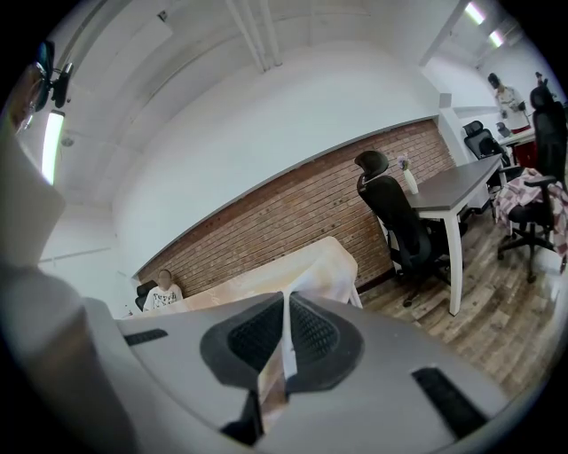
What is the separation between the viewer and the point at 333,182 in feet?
3.93

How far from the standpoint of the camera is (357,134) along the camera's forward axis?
3.343 feet

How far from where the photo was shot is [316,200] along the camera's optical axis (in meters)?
1.23

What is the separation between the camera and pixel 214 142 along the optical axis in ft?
3.88

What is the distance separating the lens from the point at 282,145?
111.5cm

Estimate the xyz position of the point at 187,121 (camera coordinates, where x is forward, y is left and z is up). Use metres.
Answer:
(1.198, 1.238, 1.334)

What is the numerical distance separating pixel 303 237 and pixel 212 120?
5.448 ft

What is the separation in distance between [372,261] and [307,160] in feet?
3.87

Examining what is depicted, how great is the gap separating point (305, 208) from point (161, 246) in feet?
6.19

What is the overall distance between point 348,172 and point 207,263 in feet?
6.01

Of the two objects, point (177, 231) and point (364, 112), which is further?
point (177, 231)

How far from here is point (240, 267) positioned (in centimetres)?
137.5

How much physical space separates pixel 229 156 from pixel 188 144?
645 mm

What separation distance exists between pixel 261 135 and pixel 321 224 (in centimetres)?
104.2

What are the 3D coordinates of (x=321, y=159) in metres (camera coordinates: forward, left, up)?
(1.190, -0.346, 0.661)

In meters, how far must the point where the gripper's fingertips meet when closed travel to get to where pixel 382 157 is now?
0.92

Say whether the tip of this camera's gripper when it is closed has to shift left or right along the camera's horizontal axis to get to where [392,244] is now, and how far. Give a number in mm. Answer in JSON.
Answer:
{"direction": "right", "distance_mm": 824}

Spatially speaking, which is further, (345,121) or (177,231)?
(177,231)

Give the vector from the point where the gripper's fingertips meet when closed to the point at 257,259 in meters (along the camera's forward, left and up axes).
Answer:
(1.238, 0.283, -0.278)

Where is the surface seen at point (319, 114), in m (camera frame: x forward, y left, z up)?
(1.038, -0.325, 1.079)

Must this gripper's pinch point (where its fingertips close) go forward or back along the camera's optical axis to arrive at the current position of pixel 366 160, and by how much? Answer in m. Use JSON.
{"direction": "forward", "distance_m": 0.646}

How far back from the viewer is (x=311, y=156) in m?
1.10

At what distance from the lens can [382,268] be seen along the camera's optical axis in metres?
1.21

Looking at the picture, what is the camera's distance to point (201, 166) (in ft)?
4.01
